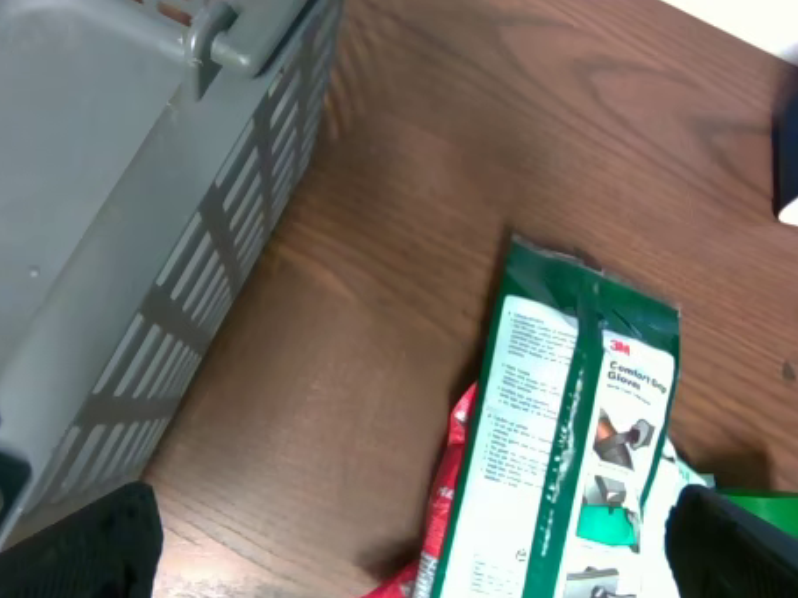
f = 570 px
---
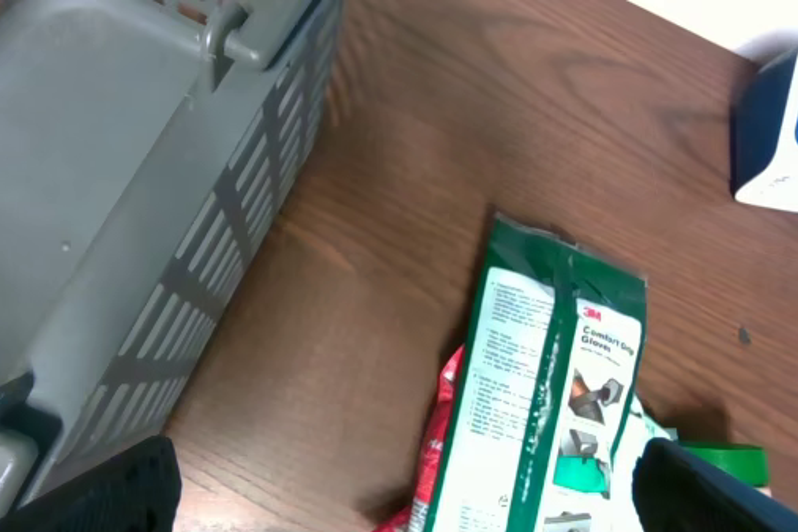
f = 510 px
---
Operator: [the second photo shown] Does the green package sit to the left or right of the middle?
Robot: Right.
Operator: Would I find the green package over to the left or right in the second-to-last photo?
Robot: Right.
